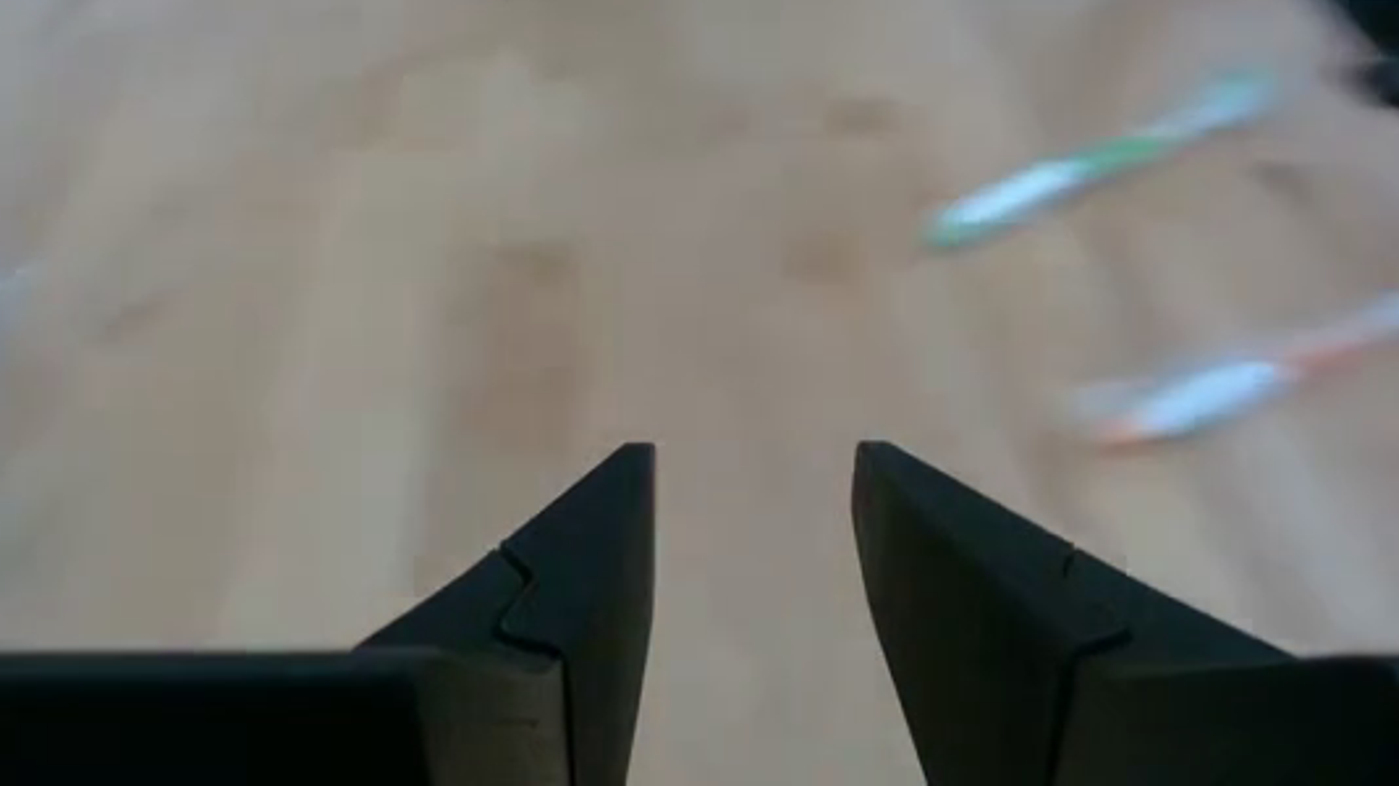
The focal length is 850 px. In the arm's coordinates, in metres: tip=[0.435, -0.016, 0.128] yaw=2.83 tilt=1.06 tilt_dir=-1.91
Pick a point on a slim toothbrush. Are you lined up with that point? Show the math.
Slim toothbrush: at (1232, 383)
Spot straight below the gripper: (692, 741)
Offset right in the image ≈ 0.179 m
Offset up in the image ≈ 0.108 m
Image right, in the arm's axes = (cos(yaw), sin(yaw)) = (cos(2.83), sin(2.83)) = (-0.952, 0.307)
Image up, in the arm's axes = (-sin(yaw), cos(yaw)) = (-0.307, -0.952)
Move = offset right × image right + offset up × image up = 0.179 × (-0.952, 0.307) + 0.108 × (-0.307, -0.952) = (-0.204, -0.048) m
Goal = tip + move = (0.435, -0.016) + (-0.204, -0.048) = (0.231, -0.064) m
Length of the move = √((-0.204)² + (-0.048)²) = 0.210 m
Lined up (within 0.02 m)? 0.210 ≥ 0.02, so no
